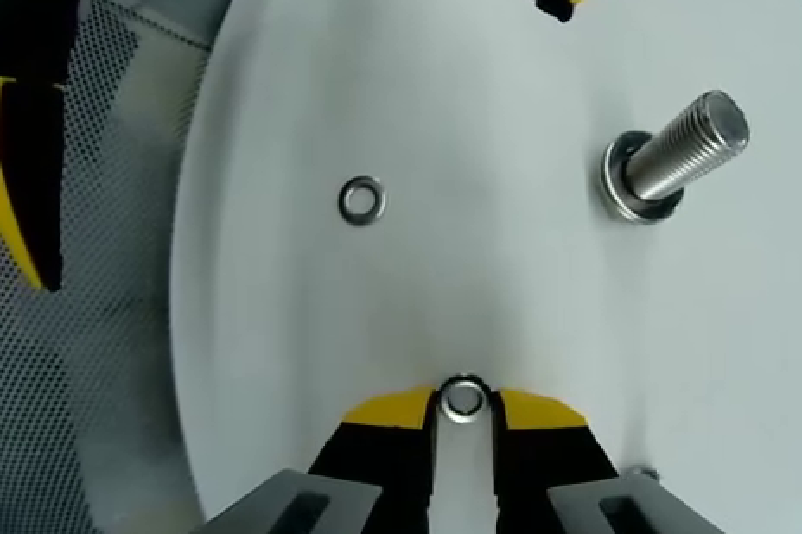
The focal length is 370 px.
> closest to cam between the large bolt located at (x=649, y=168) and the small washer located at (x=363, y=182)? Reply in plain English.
Out of the large bolt located at (x=649, y=168) and the small washer located at (x=363, y=182), closest to the camera is the large bolt.
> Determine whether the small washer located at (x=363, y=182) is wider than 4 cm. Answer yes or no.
No
